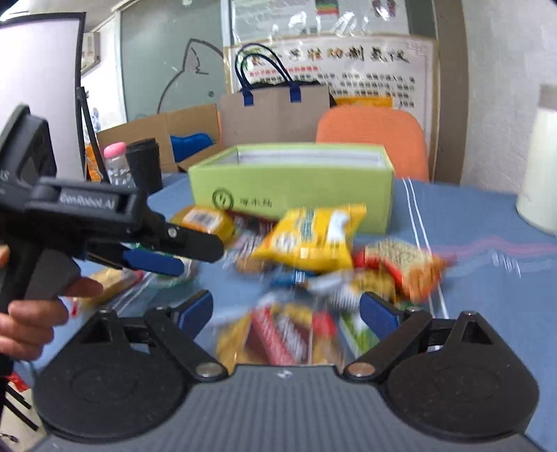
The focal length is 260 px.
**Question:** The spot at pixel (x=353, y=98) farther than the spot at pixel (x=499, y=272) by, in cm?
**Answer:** 75.5

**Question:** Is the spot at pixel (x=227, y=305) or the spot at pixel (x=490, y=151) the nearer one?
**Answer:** spot at pixel (x=227, y=305)

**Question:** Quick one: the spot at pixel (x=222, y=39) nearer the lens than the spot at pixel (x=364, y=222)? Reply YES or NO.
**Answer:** NO

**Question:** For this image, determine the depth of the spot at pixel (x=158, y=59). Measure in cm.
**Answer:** 114.0

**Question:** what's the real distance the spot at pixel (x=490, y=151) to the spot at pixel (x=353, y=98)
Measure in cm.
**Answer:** 60.3

